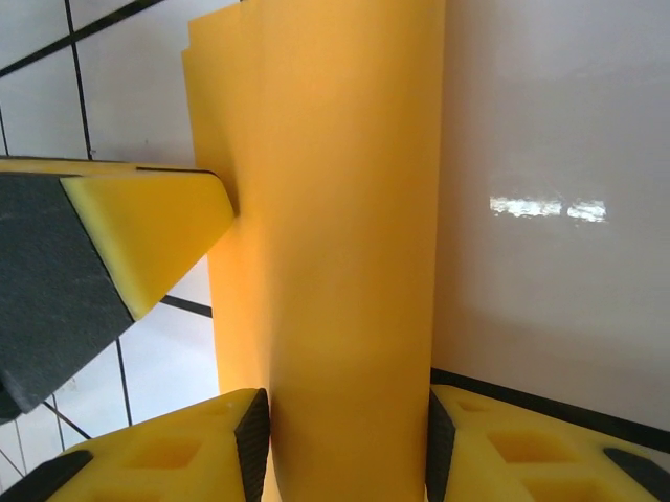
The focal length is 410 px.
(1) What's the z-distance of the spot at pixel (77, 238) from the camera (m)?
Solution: 0.087 metres.
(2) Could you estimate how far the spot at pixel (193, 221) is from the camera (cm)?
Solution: 10.6 centimetres.
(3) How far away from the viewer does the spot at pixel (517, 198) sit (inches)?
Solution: 3.0 inches.
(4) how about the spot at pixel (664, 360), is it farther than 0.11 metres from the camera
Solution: Nope.
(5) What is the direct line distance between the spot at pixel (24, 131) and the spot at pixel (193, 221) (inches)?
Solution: 6.6 inches.
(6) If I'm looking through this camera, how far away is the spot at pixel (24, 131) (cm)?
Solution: 20.8 centimetres.
